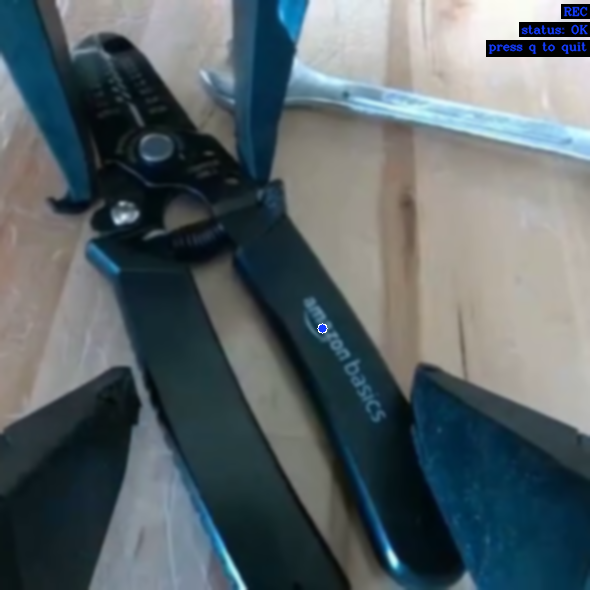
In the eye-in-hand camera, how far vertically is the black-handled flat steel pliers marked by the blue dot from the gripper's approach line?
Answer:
up by 11 mm
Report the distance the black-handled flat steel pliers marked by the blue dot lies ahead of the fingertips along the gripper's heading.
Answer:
8 mm
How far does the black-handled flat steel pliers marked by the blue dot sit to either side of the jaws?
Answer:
right by 9 mm
